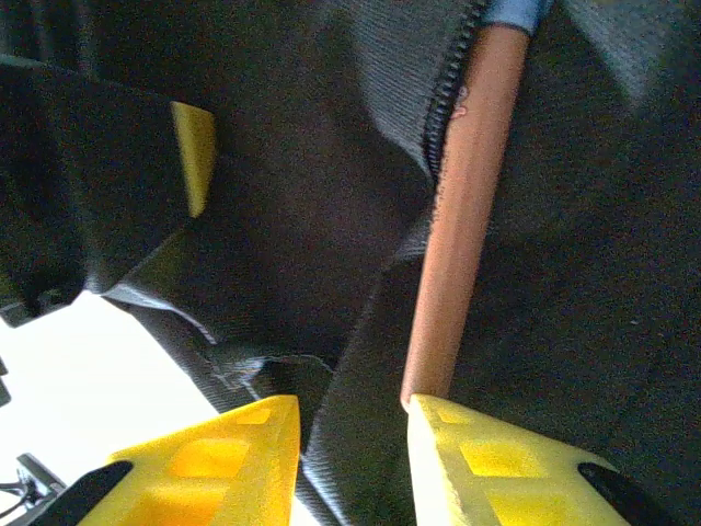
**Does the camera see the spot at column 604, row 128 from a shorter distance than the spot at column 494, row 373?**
yes

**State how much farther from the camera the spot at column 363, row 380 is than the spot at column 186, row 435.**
approximately 3.8 cm

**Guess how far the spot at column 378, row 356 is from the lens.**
approximately 11.0 cm

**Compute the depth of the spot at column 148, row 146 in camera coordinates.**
approximately 11.7 cm

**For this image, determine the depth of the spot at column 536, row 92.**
approximately 9.1 cm

